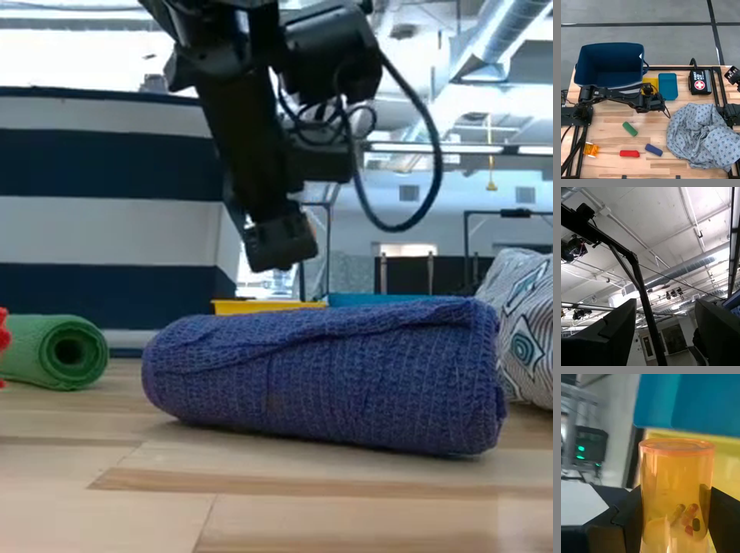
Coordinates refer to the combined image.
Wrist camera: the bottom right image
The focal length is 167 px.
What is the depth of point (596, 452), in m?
2.43
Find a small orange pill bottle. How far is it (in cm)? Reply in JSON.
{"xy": [674, 491], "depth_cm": 7.8}
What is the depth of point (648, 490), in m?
0.08
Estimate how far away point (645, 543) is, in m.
0.09
